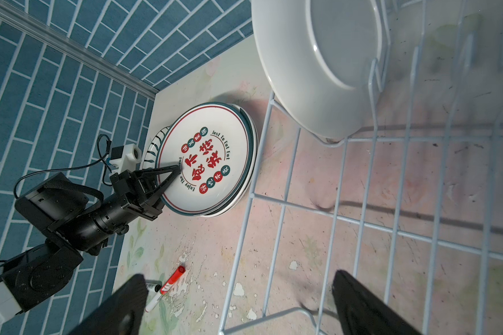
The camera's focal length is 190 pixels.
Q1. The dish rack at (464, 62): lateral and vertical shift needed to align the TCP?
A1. right by 223 mm / up by 94 mm

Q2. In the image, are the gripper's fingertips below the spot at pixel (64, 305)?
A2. no

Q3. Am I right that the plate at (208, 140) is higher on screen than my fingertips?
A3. yes

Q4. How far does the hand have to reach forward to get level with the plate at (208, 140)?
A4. roughly 309 mm

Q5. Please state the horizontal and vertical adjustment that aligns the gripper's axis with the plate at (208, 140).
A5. left by 52 mm / down by 31 mm

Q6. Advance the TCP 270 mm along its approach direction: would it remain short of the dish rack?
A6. no

